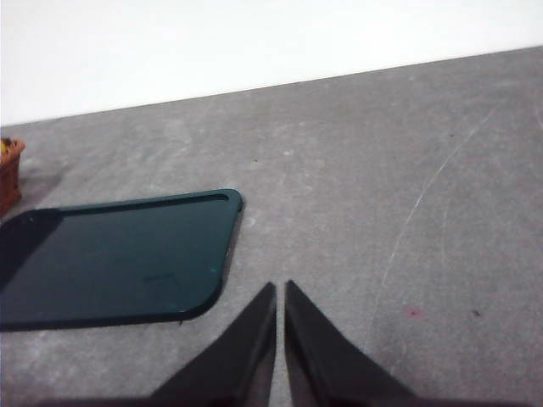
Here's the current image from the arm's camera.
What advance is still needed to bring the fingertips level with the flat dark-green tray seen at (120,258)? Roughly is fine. around 8 in
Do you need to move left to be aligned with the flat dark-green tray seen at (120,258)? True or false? true
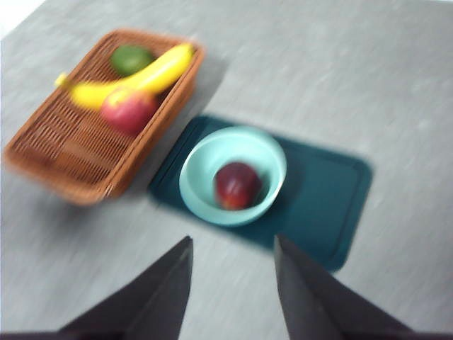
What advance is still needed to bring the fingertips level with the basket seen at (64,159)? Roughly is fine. around 14 in
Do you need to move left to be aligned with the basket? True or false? true
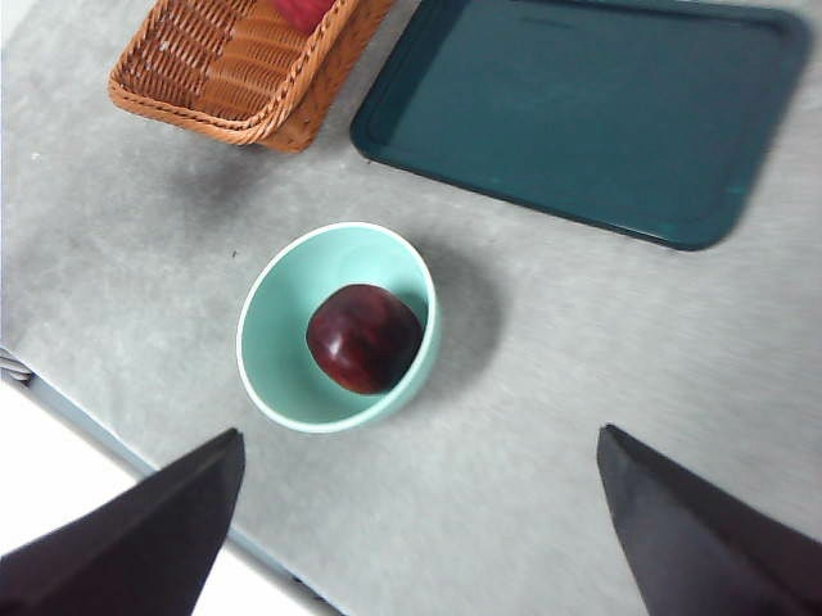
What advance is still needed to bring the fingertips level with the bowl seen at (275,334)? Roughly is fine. around 8 in
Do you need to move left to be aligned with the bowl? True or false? true
